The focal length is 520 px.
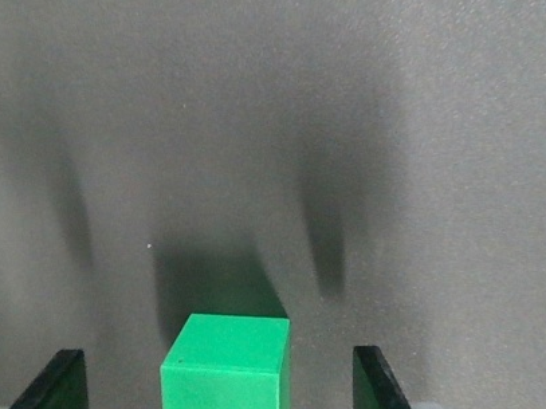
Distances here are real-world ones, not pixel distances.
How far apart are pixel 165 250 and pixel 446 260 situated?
9.0 centimetres

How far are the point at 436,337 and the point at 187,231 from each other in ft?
0.290

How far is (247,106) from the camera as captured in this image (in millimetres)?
159

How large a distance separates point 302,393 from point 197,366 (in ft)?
0.170

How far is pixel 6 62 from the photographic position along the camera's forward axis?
16.2 cm

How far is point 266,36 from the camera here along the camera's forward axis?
153 mm

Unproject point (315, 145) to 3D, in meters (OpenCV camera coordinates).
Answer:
(0.013, -0.018, 0.160)

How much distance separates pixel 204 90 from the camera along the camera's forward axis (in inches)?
6.26

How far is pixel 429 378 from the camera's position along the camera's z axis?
0.175 metres

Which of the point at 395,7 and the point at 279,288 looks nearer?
the point at 395,7

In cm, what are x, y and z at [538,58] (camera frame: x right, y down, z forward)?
(7.5, -4.2, 14.8)

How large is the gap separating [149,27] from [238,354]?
10.1 cm

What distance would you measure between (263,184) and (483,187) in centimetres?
6.7

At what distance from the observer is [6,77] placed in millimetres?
163

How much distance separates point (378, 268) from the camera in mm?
168

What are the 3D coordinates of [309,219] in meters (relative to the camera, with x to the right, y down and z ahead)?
(0.011, 0.005, 0.166)

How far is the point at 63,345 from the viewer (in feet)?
0.607

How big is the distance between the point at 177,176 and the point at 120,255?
1.37 inches

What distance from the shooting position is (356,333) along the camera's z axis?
17.4 centimetres

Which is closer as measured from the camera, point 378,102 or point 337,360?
point 378,102

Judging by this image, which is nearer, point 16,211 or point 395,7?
point 395,7
